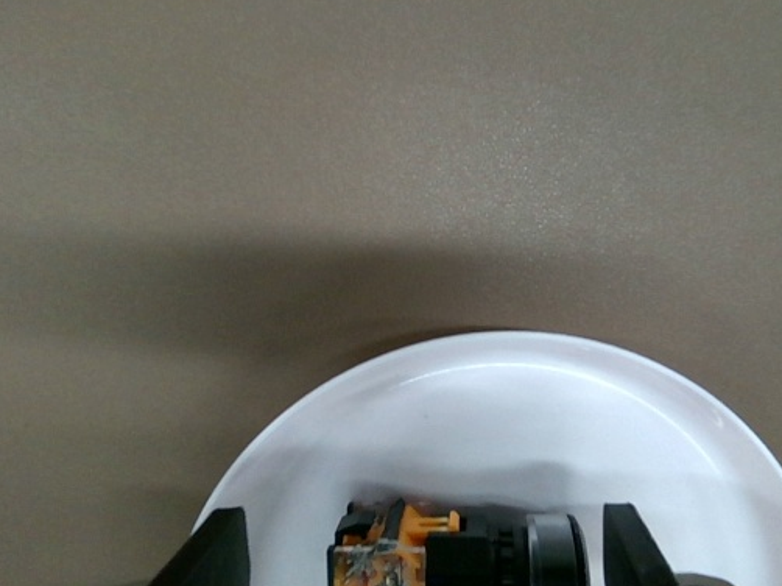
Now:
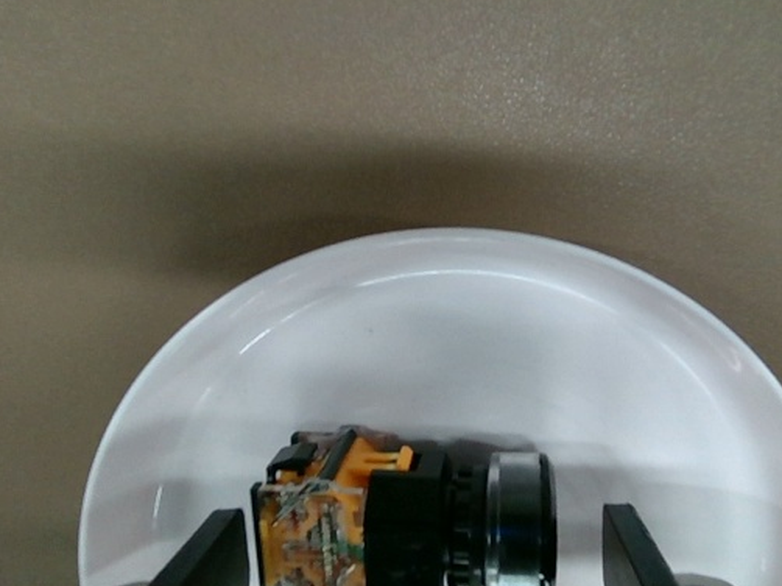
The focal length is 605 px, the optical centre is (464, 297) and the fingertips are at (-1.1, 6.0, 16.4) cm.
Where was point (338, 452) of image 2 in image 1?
[395, 518]
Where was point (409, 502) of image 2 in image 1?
[463, 558]
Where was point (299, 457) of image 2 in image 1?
[363, 522]
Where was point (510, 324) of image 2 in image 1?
[535, 403]
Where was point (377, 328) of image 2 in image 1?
[420, 414]
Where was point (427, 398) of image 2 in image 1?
[463, 467]
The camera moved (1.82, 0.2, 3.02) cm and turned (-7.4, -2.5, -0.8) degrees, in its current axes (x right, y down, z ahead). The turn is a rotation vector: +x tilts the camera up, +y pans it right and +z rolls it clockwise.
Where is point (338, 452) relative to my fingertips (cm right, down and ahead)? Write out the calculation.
In image 1: (395, 518)
Lens distortion: small
With the camera's turn undone = (395, 518) rotated by (7.4, 2.5, 0.8) degrees = (421, 432)
Disparity in x = 421 - 338 = 83 px
Pixels from centre = 421 - 464 = -43 px
Depth = (focal length × move right - pixels from centre × move ahead) / disparity = (605 × 1.82 - (-43) × 3.02) / 83 = (1101.1 - (-129.86)) / 83 = 1230.96 / 83 = 14.8 cm
Right of the camera = (x - centre x) × depth / focal length = (338 - 464) × 14.8 / 605 = -3.1 cm
Down from the camera = (y - centre y) × depth / focal length = (452 - 297) × 14.8 / 605 = 3.8 cm
Offset = (right, down, depth) - fingertips = (-3.1, 3.8, 14.8) - (-1.1, 6.0, 16.4) = (-2.0, -2.2, -1.6) cm
Between the fingers? no
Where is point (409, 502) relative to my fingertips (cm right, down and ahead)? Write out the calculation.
In image 1: (463, 558)
Lens distortion: small
With the camera's turn undone = (463, 558) rotated by (7.4, 2.5, 0.8) degrees = (486, 470)
Disparity in x = 486 - 409 = 77 px
Pixels from centre = 486 - 464 = 22 px
Depth = (focal length × move right - pixels from centre × move ahead) / disparity = (605 × 1.82 - 22 × 3.02) / 77 = (1101.1 - 66.44) / 77 = 1034.66 / 77 = 13.4 cm
Right of the camera = (x - centre x) × depth / focal length = (409 - 464) × 13.4 / 605 = -1.2 cm
Down from the camera = (y - centre y) × depth / focal length = (502 - 297) × 13.4 / 605 = 4.5 cm
Offset = (right, down, depth) - fingertips = (-1.2, 4.5, 13.4) - (-1.1, 6.0, 16.4) = (-0.1, -1.5, -3.0) cm
Between the fingers? maybe
